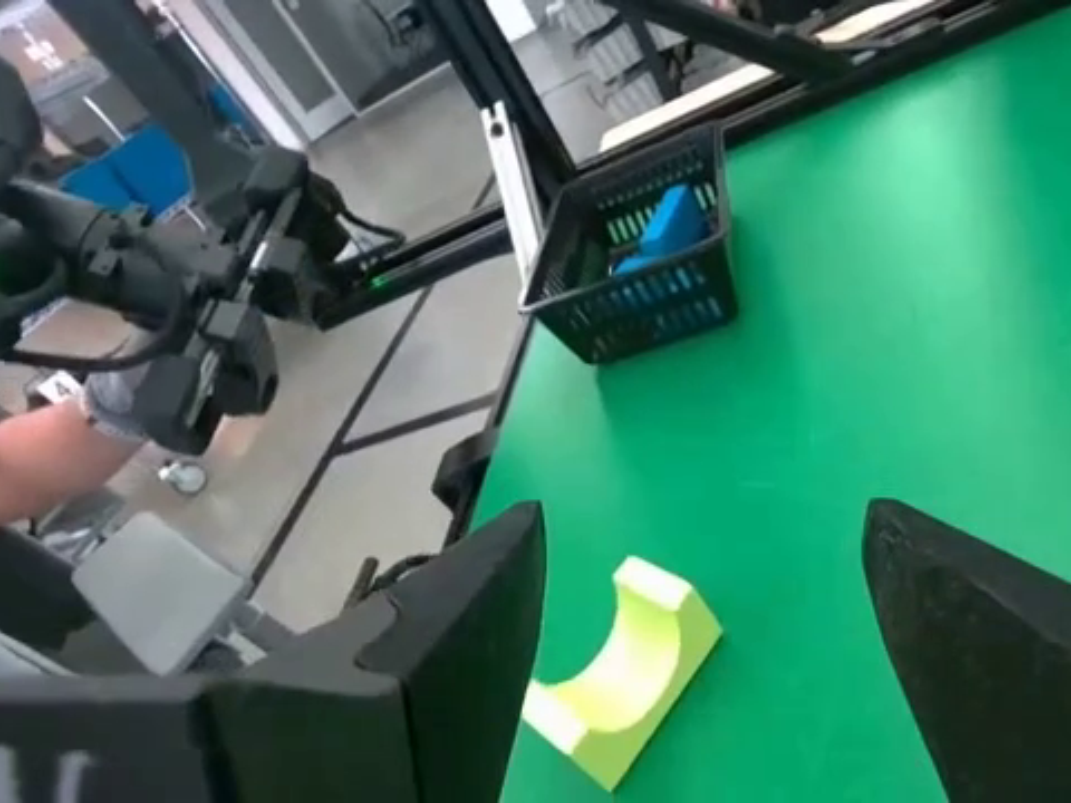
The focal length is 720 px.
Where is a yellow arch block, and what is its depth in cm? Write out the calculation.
Location: (623, 670)
Edge pixels: (560, 752), (683, 579)
Size in the image = √((683 − 560)² + (752 − 579)²) = 212 px
Physical size ≈ 6.0 cm
Depth = focal length × physical size ÷ size in the image = 720 × 6.0 ÷ 212 = 20.4 cm
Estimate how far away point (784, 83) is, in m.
0.505
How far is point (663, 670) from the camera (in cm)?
22.2
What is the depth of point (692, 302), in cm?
35.0
